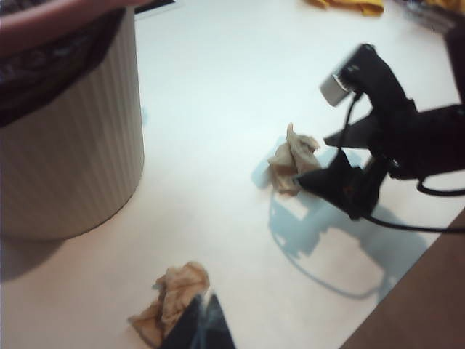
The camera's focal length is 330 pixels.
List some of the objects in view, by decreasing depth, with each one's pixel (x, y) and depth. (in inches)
white ribbed trash bin: [69, 164]; 9.5 in
black trash bag: [32, 78]; 5.8 in

